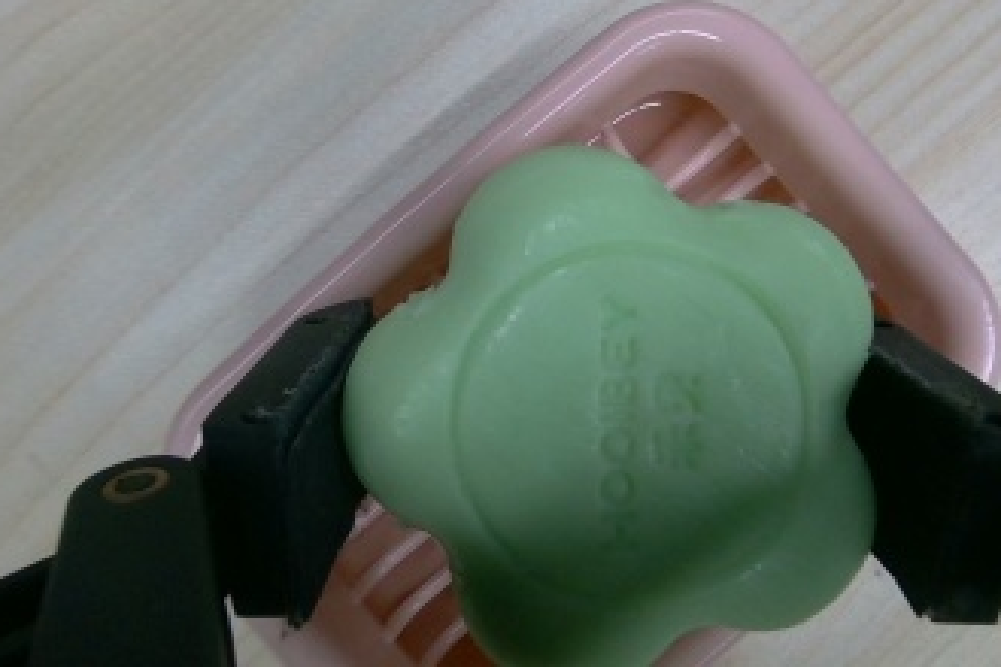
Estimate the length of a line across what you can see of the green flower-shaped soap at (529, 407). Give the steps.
True span ≈ 5.7 cm
Edge pixels: (347, 407), (844, 407)
Span in the image = 844 − 347 = 497 px
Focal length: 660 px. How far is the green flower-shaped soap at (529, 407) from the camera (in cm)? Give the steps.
Distance = focal length × true span / span in the image = 660 × 5.7 / 497 = 7.6 cm
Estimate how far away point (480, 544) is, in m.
0.073
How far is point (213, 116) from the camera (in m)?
0.133
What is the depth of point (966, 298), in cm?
10.3
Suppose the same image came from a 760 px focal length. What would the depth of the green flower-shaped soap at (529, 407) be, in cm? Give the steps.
Distance = focal length × true span / span in the image = 760 × 5.7 / 497 = 8.7 cm
